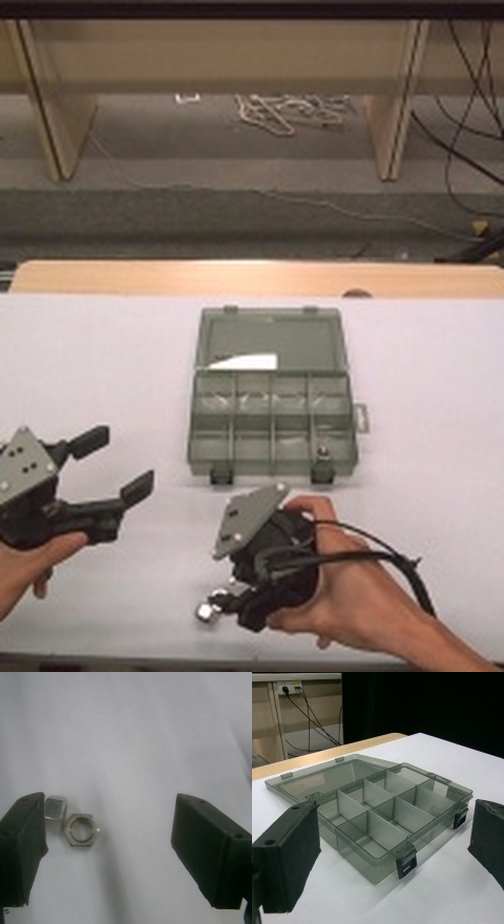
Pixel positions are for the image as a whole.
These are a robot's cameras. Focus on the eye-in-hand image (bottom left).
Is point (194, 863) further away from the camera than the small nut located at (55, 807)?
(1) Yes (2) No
(2)
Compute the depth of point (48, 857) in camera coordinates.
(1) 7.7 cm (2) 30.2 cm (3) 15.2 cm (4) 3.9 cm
(3)
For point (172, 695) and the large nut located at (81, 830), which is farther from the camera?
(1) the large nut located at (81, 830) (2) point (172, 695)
(2)
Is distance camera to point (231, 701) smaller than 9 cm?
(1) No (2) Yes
(1)
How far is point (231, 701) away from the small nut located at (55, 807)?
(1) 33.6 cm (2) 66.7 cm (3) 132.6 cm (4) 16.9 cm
(4)
